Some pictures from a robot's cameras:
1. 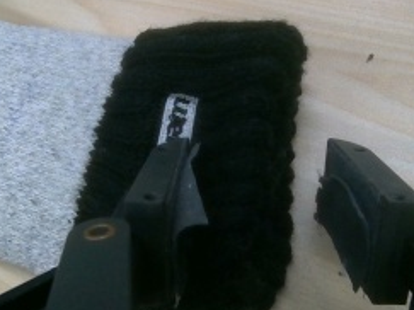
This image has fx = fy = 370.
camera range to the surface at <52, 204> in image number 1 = 149 mm
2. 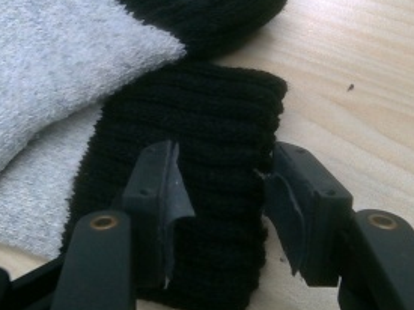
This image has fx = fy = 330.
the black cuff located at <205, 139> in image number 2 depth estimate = 96 mm
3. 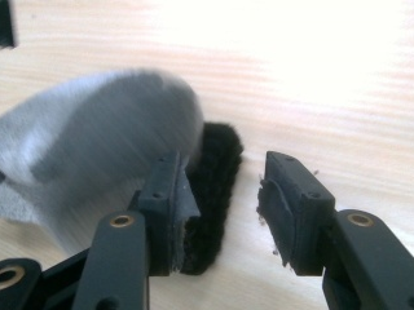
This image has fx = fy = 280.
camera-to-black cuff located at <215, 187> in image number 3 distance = 180 mm
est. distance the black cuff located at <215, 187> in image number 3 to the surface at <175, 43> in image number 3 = 165 mm
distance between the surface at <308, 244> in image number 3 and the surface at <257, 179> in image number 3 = 109 mm
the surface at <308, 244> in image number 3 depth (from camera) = 77 mm
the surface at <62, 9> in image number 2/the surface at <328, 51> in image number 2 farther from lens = the surface at <328, 51> in image number 2
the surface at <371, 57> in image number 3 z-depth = 212 mm
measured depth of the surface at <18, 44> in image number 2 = 105 mm
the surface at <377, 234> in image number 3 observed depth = 66 mm
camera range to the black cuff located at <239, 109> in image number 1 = 126 mm
